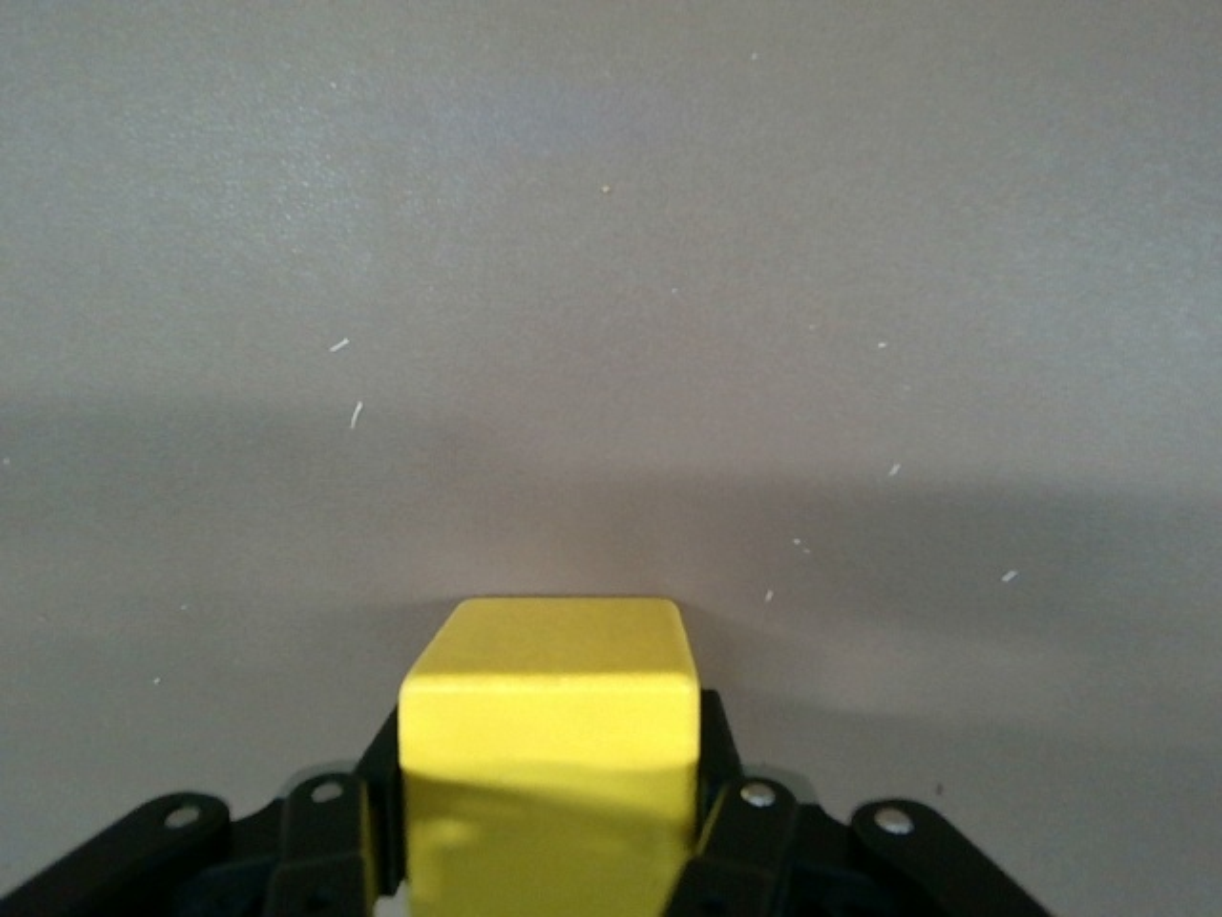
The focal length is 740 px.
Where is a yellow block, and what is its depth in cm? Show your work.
Location: (548, 711)
Edge pixels: (401, 757), (697, 757)
Size in the image = 697 - 401 = 296 px
Physical size ≈ 4.8 cm
Depth = focal length · physical size / size in the image = 740 · 4.8 / 296 = 12.0 cm
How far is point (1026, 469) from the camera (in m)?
0.16
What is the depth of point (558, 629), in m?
0.14
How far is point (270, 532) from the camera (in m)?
0.17
